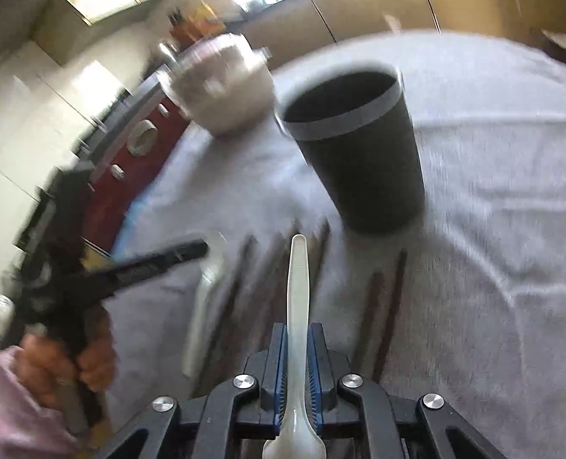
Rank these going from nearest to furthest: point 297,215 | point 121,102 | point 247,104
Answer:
point 297,215
point 247,104
point 121,102

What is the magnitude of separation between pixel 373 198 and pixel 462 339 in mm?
105

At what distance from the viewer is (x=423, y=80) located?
0.879ft

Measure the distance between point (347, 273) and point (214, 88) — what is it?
33.1 centimetres

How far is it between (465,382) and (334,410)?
3.94 inches

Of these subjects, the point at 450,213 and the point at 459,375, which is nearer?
the point at 459,375

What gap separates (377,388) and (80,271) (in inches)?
7.43

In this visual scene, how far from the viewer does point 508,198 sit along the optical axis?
0.468 feet

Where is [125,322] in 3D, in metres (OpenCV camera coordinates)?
(-0.232, 0.128, 0.316)

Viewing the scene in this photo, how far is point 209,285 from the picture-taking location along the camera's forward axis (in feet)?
0.842

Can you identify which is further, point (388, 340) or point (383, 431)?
point (388, 340)

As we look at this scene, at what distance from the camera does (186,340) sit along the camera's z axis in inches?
9.15

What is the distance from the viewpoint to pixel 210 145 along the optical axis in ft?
1.512

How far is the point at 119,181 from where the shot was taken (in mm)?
507

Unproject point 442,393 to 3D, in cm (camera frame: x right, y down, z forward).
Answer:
(9.1, 9.1, 10.7)

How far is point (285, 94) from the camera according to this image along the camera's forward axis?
427 millimetres

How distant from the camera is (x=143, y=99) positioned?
579 millimetres
